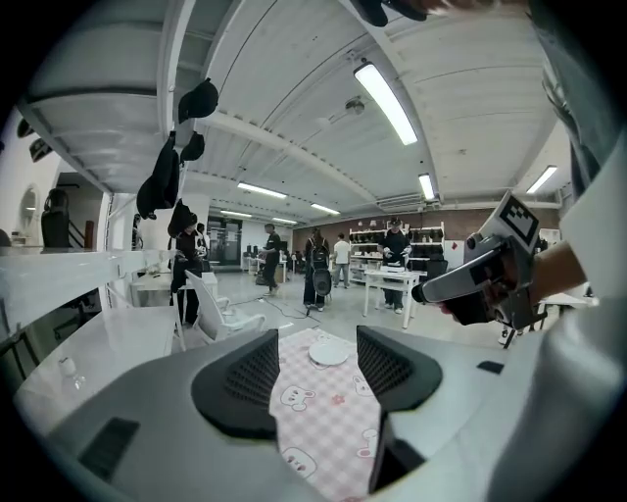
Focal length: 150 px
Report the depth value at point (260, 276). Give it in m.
~4.437 metres
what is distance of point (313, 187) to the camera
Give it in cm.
~386.7 centimetres
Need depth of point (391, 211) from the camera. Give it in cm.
~442.1 centimetres
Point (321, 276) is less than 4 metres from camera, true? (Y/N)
Y
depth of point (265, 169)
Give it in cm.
~286.9 centimetres
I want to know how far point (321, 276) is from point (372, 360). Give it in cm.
~252.6 centimetres
